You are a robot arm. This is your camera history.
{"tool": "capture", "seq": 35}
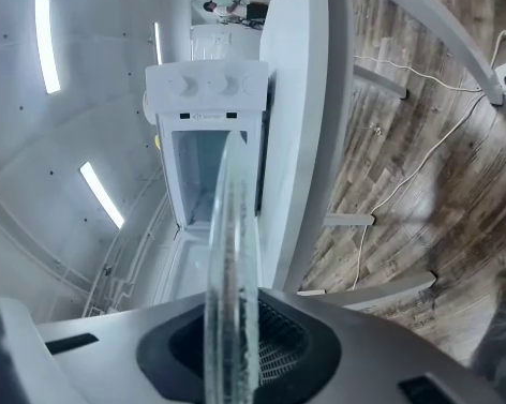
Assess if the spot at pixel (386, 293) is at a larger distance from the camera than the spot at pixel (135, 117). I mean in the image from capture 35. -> no
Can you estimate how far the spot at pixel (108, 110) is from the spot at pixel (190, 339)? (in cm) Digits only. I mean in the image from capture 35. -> 431.1
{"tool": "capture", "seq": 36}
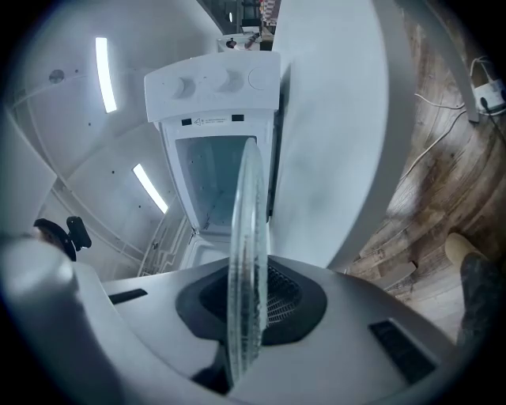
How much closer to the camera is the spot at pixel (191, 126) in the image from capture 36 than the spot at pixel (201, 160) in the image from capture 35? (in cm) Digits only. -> 42.2
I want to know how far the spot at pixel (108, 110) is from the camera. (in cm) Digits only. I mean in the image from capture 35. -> 243.5
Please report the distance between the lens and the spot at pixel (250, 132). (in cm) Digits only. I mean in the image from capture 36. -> 20.4
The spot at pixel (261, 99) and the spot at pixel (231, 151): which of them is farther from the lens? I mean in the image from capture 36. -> spot at pixel (231, 151)
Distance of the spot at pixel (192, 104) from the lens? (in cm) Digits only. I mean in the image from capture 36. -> 14.9
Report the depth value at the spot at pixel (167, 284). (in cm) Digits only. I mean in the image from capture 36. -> 5.3
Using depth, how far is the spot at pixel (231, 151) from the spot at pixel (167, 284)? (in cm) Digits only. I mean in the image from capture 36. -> 48.6
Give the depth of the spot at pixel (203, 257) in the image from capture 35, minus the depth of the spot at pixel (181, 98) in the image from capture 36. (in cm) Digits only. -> 26.6
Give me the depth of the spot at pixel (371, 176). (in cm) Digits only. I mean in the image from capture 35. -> 85.1
